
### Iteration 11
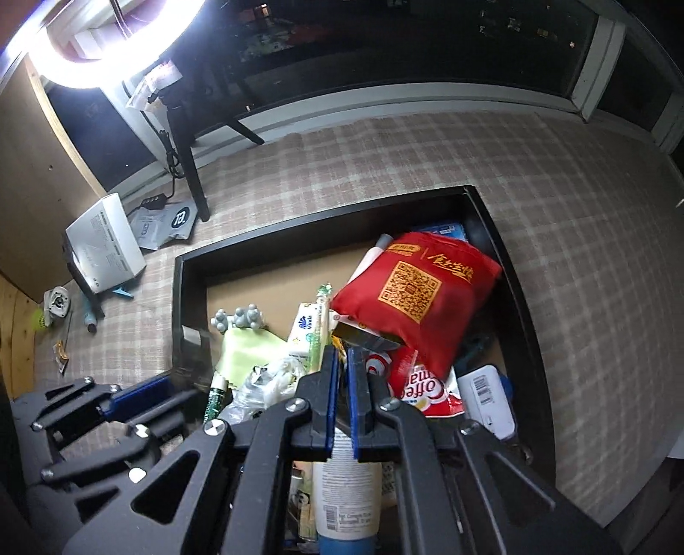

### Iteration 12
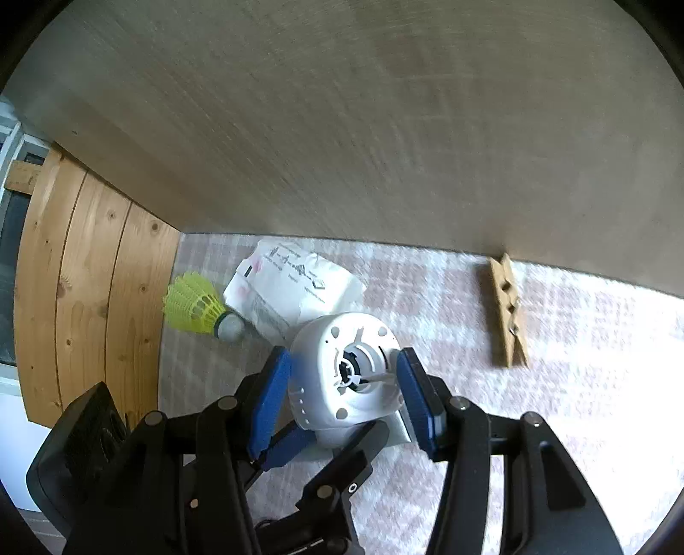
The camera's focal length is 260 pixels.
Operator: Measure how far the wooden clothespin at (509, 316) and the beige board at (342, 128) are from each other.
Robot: About 4.3 inches.
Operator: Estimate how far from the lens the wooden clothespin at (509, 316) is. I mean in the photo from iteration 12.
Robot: About 4.2 inches.
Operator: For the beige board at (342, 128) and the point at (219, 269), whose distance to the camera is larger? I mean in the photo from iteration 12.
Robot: The point at (219, 269).
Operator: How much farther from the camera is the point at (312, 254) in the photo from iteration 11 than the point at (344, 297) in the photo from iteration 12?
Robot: 4.1 inches.
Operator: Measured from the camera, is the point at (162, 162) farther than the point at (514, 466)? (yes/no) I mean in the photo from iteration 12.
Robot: Yes.
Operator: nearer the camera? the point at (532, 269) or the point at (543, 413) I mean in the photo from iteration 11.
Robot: The point at (543, 413).
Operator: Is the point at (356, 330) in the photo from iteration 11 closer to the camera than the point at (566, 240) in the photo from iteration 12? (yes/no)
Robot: No.
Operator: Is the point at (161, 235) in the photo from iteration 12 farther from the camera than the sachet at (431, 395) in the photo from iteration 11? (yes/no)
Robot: Yes.
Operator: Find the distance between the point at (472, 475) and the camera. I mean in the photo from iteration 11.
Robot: About 1.8 inches.
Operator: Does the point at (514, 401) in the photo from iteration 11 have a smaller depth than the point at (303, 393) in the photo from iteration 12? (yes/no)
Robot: No.
